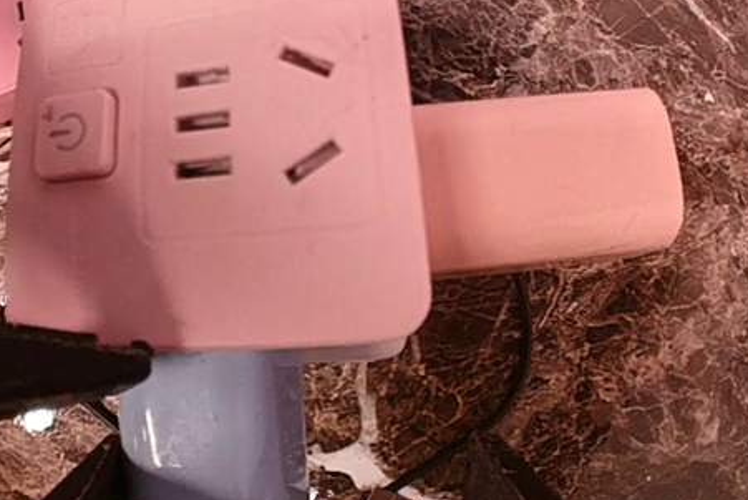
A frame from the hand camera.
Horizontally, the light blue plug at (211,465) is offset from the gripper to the left.
